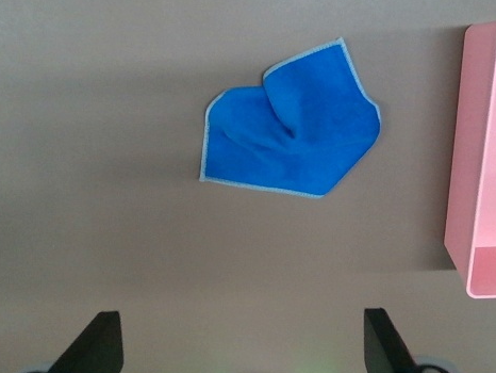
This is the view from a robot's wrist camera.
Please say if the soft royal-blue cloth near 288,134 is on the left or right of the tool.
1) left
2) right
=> 2)
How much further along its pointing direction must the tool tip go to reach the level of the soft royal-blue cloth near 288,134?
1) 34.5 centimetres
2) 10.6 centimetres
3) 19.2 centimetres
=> 1)
